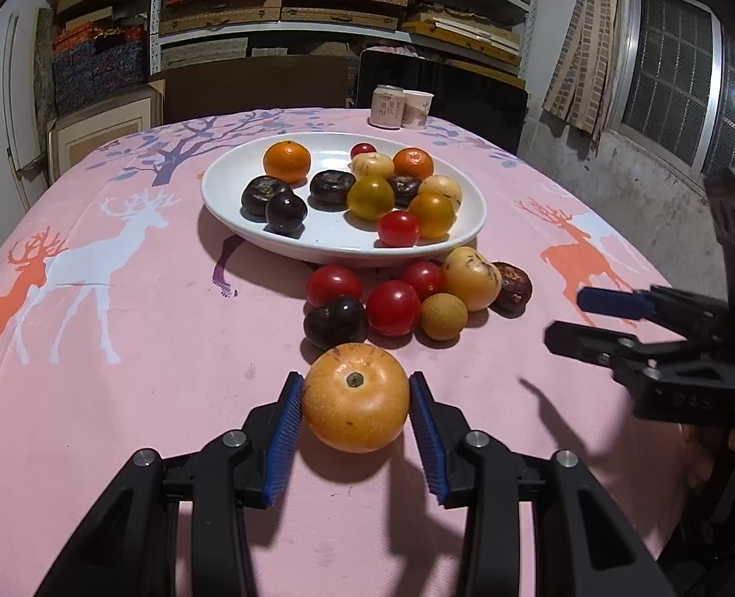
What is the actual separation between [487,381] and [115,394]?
204 mm

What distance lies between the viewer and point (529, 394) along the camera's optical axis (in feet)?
0.517

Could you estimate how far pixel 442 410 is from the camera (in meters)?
0.090

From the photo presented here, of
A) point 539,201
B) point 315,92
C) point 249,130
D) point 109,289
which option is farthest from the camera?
point 315,92

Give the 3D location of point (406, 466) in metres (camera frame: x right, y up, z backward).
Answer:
(0.018, -0.074, -0.122)

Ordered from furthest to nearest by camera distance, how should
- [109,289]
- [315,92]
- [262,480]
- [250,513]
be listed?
1. [315,92]
2. [109,289]
3. [250,513]
4. [262,480]

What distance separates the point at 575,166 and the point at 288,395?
5.869 ft

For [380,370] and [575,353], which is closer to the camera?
[380,370]

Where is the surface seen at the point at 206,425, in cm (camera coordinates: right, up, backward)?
(-7.3, -5.8, -12.0)

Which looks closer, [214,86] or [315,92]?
[214,86]

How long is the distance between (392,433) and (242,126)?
1.933 feet

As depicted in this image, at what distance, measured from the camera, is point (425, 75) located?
1.145 meters

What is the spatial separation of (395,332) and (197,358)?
4.26 inches

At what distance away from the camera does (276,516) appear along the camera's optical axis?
0.097m

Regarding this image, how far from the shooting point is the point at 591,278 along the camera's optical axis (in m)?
0.263

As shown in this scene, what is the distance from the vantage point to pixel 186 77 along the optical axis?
0.890 m

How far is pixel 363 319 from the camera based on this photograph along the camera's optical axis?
6.01 inches

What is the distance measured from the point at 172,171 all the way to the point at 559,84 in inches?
70.14

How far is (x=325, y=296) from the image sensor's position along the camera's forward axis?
0.167m

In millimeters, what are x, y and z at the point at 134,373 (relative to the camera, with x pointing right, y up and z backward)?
(-124, -39, -127)

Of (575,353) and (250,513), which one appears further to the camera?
(575,353)

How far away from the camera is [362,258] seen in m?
0.179

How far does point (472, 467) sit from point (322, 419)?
0.179 ft
